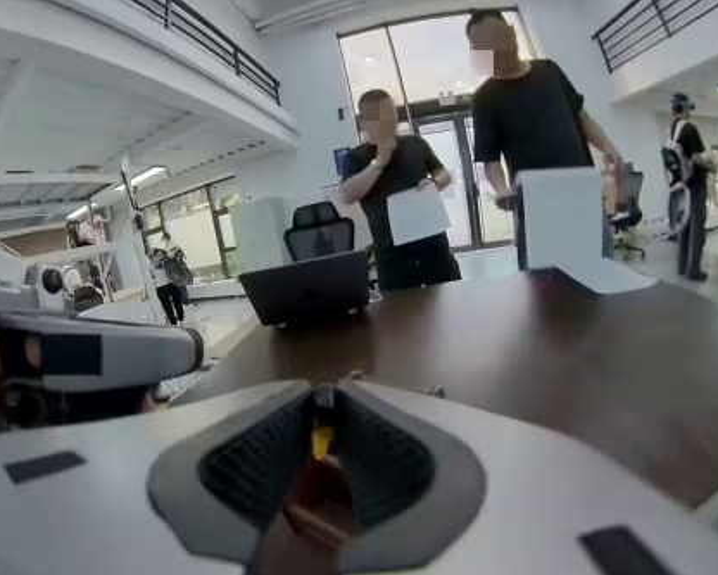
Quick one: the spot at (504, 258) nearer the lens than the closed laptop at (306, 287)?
no

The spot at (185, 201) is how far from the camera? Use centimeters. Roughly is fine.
437 centimeters.

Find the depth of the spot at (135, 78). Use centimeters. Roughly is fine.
Estimated at 107 centimeters.

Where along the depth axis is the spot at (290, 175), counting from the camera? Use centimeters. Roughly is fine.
Looks like 380 centimeters.

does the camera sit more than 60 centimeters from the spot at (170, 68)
yes

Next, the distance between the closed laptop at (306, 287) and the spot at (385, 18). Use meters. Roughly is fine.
Just about 5.02 meters.

